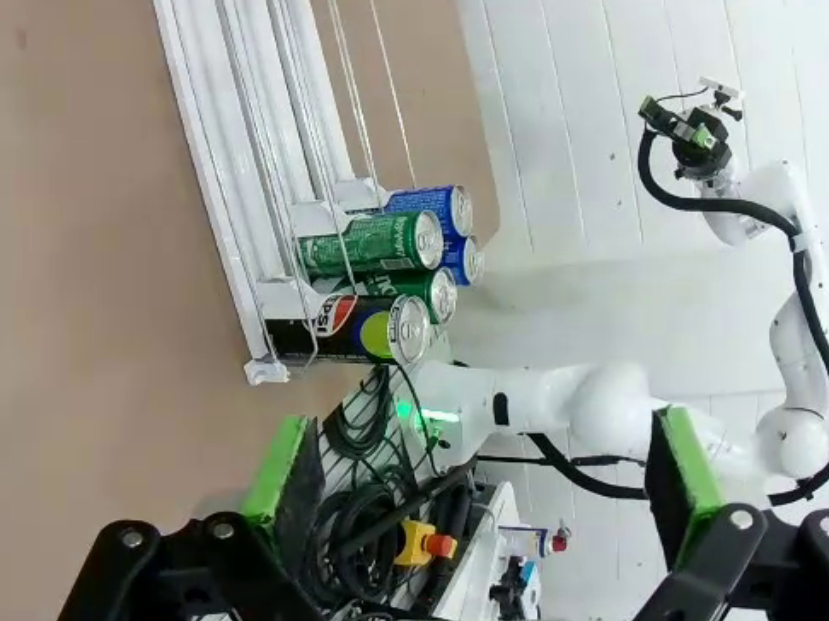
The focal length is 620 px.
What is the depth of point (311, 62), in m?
0.621
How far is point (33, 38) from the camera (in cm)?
35.3
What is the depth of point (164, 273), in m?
0.448
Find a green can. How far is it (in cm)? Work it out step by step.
Location: (388, 241)
Edges: (301, 251), (442, 238)
Size in the image = sqrt((442 - 301)^2 + (251 - 238)^2) = 142 px
True size: about 13.0 cm
Distance from the camera = focal length * true size / size in the image = 620 * 13.0 / 142 = 56.8 cm
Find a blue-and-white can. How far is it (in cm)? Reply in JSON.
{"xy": [449, 200], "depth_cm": 57.5}
